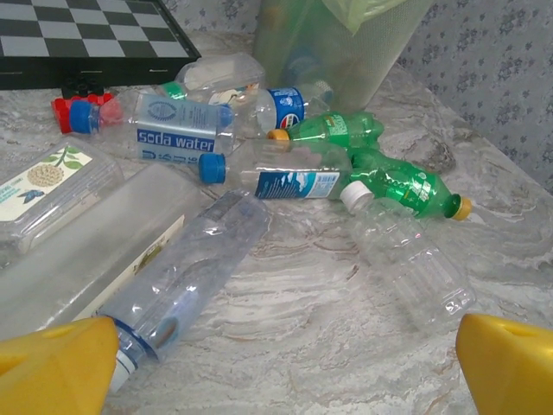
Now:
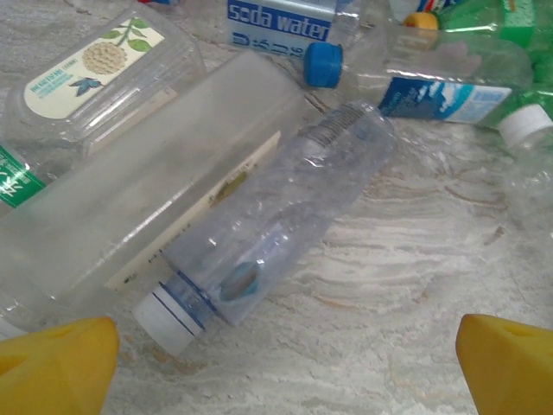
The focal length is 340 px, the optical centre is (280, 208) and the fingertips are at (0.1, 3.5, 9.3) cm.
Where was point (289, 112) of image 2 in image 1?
[189, 202]
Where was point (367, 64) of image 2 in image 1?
[243, 165]
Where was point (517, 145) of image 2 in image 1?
[353, 208]
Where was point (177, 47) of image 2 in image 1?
[102, 164]
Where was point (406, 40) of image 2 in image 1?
[269, 147]
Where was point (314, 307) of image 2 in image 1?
[226, 344]
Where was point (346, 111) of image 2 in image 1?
[229, 196]
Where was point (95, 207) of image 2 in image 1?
[38, 288]
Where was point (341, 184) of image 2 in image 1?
[232, 245]
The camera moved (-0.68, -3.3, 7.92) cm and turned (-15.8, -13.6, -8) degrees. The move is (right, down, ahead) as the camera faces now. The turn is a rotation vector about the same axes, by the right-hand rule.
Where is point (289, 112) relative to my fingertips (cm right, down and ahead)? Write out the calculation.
In image 1: (189, 202)
Lens distortion: small, but there's too little parallax to triangulate reliably
Depth by eye ≈ 19.6 cm
Right of the camera = (x - centre x) × depth / focal length = (289 - 280) × 19.6 / 340 = 0.5 cm
Down from the camera = (y - centre y) × depth / focal length = (112 - 208) × 19.6 / 340 = -5.5 cm
From the fingertips = (right, down, depth) - fingertips = (0.5, -5.5, 19.6) - (0.1, 3.5, 9.3) = (0.4, -9.0, 10.3) cm
Would closing now pinch that exact spot? no
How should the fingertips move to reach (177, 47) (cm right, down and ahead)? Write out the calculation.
In image 1: (102, 164)
Lens distortion: small
With the camera's turn undone = (102, 164) rotated by (15.8, 13.6, 8) degrees = (199, 52)
Parallax in x = 199 - 177 = 22 px
Pixels from centre = 199 - 280 = -81 px
Depth = (focal length × move right - pixels from centre × move ahead) / parallax = (340 × (-0.68) - (-81) × 7.92) / 22 = (-231.2 - (-641.52)) / 22 = 410.32 / 22 = 18.7 cm
Right of the camera = (x - centre x) × depth / focal length = (177 - 280) × 18.7 / 340 = -5.7 cm
Down from the camera = (y - centre y) × depth / focal length = (47 - 208) × 18.7 / 340 = -8.9 cm
From the fingertips = (right, down, depth) - fingertips = (-5.7, -8.9, 18.7) - (0.1, 3.5, 9.3) = (-5.8, -12.4, 9.4) cm
Would closing now pinch that exact spot? no
